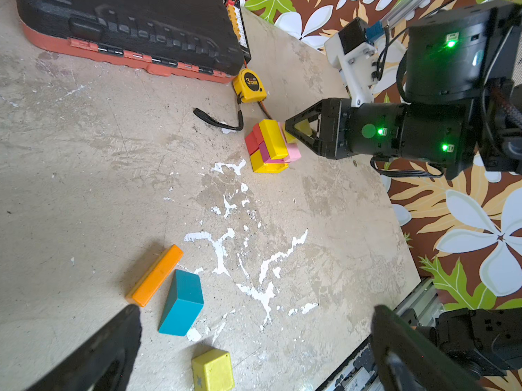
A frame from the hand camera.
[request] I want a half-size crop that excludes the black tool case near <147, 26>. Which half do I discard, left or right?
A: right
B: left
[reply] B
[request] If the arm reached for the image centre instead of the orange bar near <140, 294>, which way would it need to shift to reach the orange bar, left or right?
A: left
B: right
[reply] A
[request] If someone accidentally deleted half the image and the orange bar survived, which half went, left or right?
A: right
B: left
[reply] A
